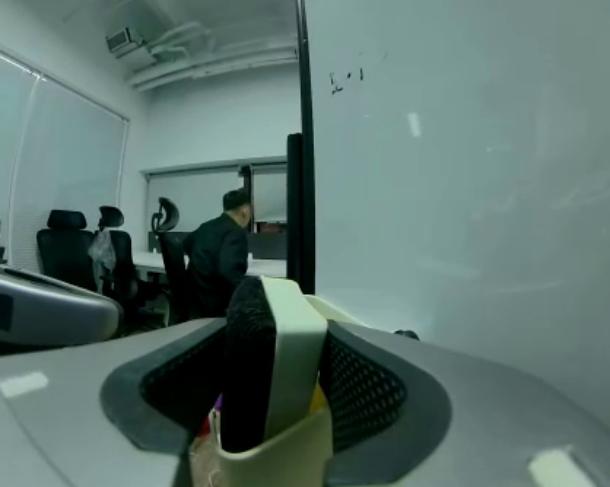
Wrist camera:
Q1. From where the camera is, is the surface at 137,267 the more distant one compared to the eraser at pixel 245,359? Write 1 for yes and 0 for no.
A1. 1

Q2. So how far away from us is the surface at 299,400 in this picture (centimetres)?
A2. 9.4

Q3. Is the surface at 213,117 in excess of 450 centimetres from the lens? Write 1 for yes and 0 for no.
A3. 0

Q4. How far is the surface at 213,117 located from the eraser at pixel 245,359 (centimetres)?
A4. 264.0

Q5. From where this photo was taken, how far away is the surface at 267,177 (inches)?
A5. 89.9

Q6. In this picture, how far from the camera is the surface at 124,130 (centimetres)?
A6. 187.2

